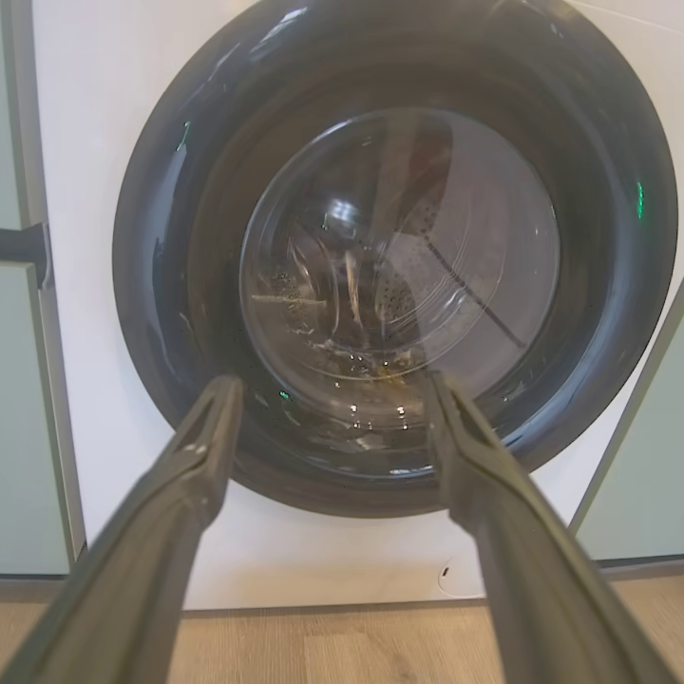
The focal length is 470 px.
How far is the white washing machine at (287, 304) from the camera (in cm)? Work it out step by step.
Physical span ≈ 54.3 cm
Edge pixels: (58, 304), (667, 304)
Apparent span = 667 − 58 = 609 px
Depth = focal length × physical span / apparent span = 470 × 54.3 / 609 = 41.9 cm
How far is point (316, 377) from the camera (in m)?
0.47
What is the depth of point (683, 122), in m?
0.40
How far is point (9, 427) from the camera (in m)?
0.44
